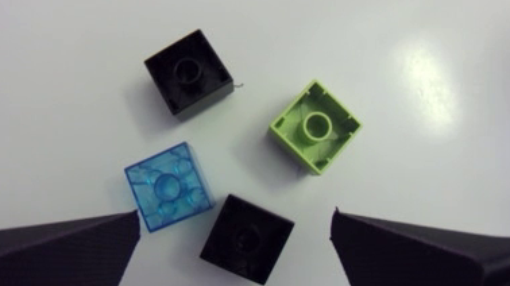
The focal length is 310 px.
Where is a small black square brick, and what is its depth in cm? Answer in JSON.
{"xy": [244, 243], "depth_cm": 12.9}
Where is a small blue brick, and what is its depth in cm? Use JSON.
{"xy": [167, 181], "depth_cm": 13.2}
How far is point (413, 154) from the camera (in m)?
0.149
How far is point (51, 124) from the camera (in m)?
0.160
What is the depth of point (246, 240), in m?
0.129
